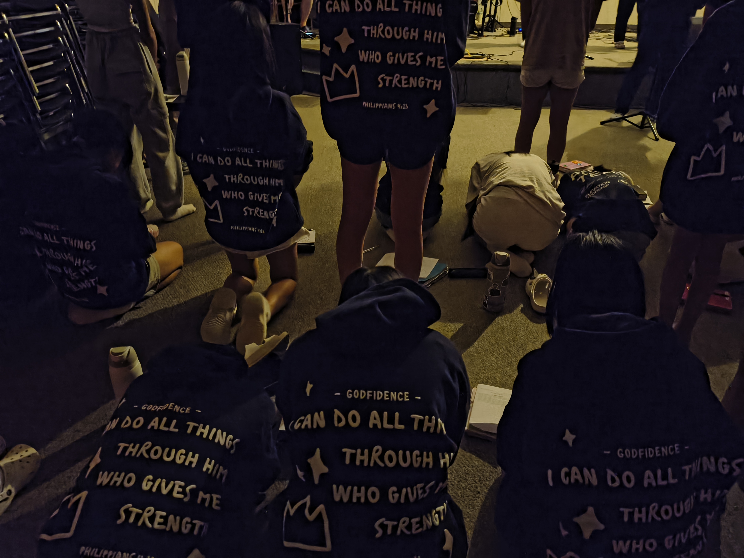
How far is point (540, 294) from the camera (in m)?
2.31
